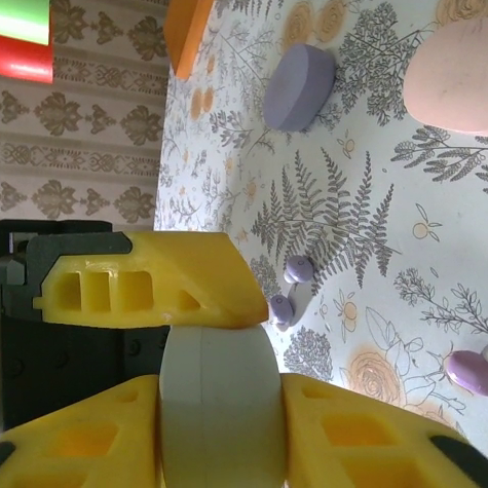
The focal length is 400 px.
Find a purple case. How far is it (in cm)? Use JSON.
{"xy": [300, 87], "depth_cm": 25.0}
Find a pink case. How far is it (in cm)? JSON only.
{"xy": [485, 72], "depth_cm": 14.3}
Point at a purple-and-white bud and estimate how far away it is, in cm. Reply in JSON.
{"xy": [478, 371], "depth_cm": 15.6}
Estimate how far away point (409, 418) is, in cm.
6.8
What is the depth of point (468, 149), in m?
0.175
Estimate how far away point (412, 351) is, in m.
0.199
